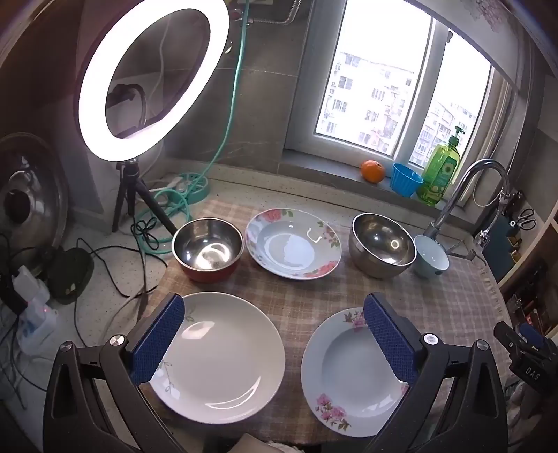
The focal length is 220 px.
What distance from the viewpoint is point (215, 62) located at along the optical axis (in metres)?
0.268

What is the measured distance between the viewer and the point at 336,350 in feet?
0.852

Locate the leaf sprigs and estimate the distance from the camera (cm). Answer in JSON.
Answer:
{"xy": [223, 355], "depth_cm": 25.0}

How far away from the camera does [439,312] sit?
1.118 feet

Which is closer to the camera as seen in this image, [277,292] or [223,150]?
[277,292]

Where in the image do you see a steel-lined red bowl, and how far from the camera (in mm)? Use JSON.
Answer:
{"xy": [207, 249], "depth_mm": 353}

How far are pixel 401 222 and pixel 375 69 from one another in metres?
0.506

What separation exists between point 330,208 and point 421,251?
0.925 feet

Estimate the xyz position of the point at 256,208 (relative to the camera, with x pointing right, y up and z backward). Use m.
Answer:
(-0.042, 0.052, -0.487)

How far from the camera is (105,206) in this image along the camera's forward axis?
37.4 cm

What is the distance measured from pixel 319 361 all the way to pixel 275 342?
6.5cm

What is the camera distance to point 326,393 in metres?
0.210

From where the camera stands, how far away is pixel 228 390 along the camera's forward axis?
0.696 ft

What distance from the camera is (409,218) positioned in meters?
0.610

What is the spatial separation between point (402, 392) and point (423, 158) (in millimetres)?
757

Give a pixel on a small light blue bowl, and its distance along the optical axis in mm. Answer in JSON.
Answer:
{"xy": [430, 256], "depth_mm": 416}

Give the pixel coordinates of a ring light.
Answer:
(150,76)

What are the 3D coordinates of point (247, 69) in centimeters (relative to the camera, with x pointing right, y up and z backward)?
(-6.6, 39.2, -40.6)

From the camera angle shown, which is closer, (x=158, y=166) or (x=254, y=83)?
(x=254, y=83)

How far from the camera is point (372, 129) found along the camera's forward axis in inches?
23.62

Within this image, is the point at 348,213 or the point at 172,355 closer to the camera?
the point at 172,355

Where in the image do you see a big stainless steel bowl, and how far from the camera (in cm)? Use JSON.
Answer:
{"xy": [382, 245], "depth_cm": 41.3}
